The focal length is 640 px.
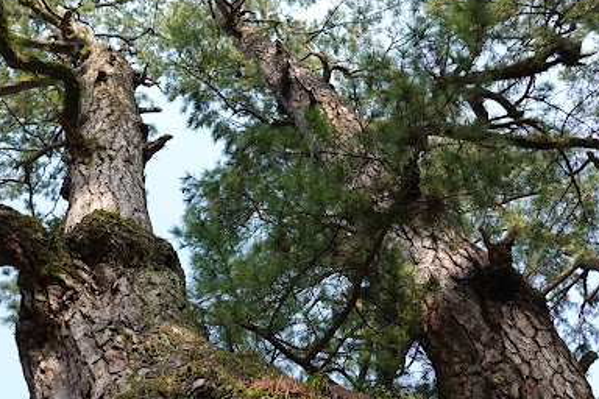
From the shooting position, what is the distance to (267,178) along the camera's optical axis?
395 cm

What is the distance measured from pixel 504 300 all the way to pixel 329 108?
2121 millimetres

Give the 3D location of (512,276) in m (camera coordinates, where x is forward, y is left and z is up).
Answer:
(3.11, -0.99, -0.36)

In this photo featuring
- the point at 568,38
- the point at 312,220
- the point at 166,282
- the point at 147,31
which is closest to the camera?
the point at 166,282

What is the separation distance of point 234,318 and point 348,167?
1.00 metres

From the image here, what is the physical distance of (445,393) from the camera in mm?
2960

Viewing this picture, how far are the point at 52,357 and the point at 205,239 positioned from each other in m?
1.86

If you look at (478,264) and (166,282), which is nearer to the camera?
(166,282)

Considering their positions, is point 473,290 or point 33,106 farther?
point 33,106

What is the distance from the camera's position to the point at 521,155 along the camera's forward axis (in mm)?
3799

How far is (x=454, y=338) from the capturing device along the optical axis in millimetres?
3046

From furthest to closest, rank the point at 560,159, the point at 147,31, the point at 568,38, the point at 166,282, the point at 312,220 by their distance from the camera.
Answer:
1. the point at 147,31
2. the point at 560,159
3. the point at 568,38
4. the point at 312,220
5. the point at 166,282

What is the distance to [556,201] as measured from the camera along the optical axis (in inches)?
224

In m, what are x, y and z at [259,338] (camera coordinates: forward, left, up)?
(3.75, 0.24, -0.82)

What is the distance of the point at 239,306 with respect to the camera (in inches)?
133

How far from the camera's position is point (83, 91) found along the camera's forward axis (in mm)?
4711

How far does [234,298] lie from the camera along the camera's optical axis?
349 cm

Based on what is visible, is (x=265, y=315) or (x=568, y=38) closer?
(x=265, y=315)

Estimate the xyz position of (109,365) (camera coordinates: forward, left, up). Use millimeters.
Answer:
(2200, 665, -582)

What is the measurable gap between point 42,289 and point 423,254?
191cm

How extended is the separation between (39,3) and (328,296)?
4.64m

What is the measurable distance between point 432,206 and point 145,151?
2097 millimetres

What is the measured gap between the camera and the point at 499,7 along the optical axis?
3.75m
